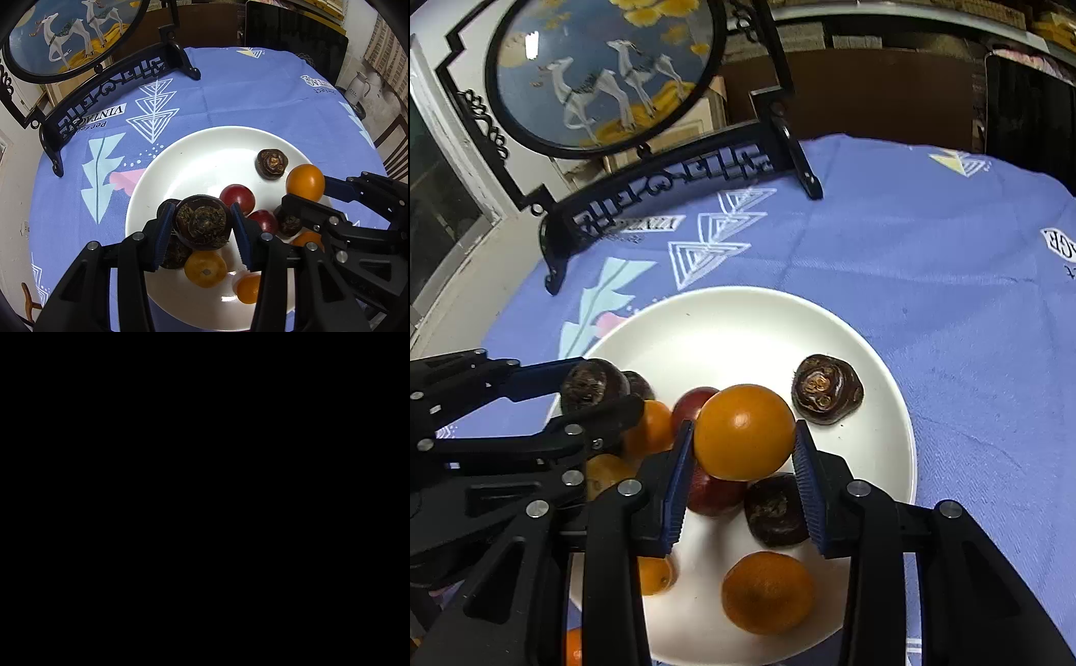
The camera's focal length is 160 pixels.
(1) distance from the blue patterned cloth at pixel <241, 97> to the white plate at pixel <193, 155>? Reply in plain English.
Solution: The distance separating the blue patterned cloth at pixel <241, 97> and the white plate at pixel <193, 155> is roughly 0.173 m.
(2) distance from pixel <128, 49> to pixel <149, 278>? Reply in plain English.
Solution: The distance separating pixel <128, 49> and pixel <149, 278> is roughly 1.099 m.
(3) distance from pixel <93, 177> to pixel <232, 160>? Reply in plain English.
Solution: The distance separating pixel <93, 177> and pixel <232, 160> is roughly 0.228 m.
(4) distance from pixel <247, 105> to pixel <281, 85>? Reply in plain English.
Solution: The distance separating pixel <247, 105> and pixel <281, 85> is roughly 0.131 m.
